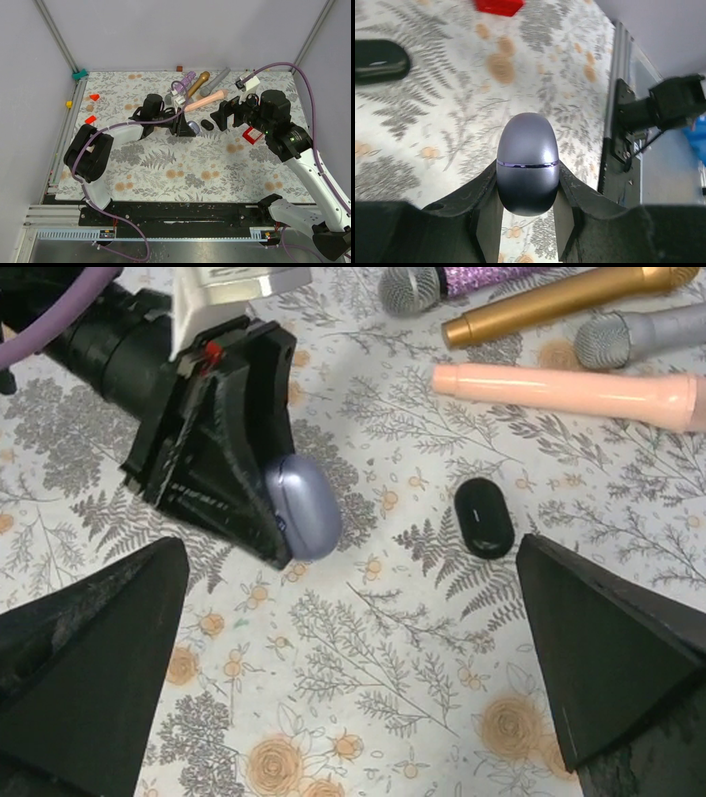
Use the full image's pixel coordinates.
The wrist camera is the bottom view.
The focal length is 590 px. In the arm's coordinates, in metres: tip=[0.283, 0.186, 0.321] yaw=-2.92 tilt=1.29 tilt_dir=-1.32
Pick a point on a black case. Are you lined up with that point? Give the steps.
Black case: pixel (483, 516)
Where the gripper would land, going straight down: (397, 673)
Gap right in the picture ≈ 0.071 m
Gap up in the picture ≈ 0.112 m
Picture right, in the arm's axes = (cos(yaw), sin(yaw)) = (cos(-2.92), sin(-2.92)) = (-0.976, -0.220)
Picture up, in the arm's axes = (-sin(yaw), cos(yaw)) = (0.220, -0.976)
Move = gap right × picture right + gap up × picture up = 0.071 × (-0.976, -0.220) + 0.112 × (0.220, -0.976) = (-0.045, -0.125) m
New position = tip + move = (0.283, 0.186) + (-0.045, -0.125) = (0.238, 0.061) m
Distance to move = √((-0.045)² + (-0.125)²) = 0.133 m
Lined up (within 0.02 m)? 0.133 ≥ 0.02, so no
